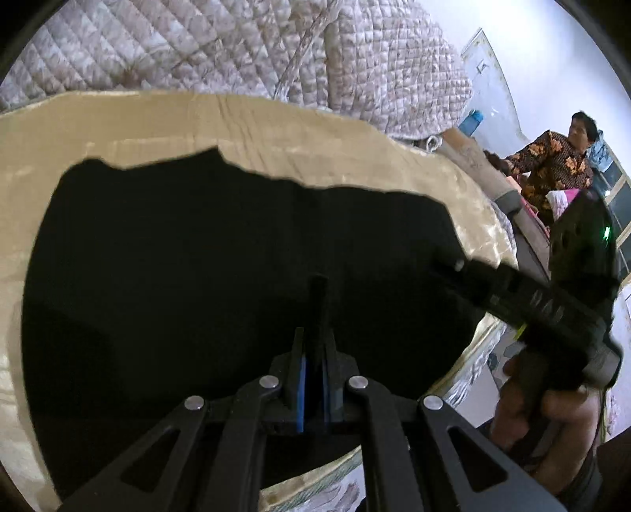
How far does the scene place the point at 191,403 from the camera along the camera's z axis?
0.062m

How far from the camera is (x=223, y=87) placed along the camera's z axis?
33.4 cm

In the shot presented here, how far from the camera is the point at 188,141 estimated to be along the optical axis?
19.4 centimetres

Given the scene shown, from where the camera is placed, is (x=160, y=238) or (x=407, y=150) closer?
(x=160, y=238)

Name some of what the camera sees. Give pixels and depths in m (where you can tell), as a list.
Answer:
- pants (197,256): 0.130 m
- patterned shirt (551,166)

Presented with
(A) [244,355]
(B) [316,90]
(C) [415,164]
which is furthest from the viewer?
(C) [415,164]

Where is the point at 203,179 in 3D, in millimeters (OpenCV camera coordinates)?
(-83, -69, 164)

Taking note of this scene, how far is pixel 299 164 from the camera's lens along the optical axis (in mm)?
254

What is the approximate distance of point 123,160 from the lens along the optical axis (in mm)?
145

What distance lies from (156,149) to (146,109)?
0.112 metres

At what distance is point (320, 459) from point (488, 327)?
271mm

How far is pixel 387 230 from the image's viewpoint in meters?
0.224

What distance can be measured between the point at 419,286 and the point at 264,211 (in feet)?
0.486

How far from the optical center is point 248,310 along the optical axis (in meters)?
0.131

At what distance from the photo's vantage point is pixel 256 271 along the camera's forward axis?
0.146 m

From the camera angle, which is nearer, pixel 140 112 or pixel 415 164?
pixel 140 112

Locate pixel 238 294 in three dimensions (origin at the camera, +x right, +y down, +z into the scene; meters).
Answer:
(-0.041, 0.014, 0.133)

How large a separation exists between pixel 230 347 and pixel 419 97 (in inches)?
32.07
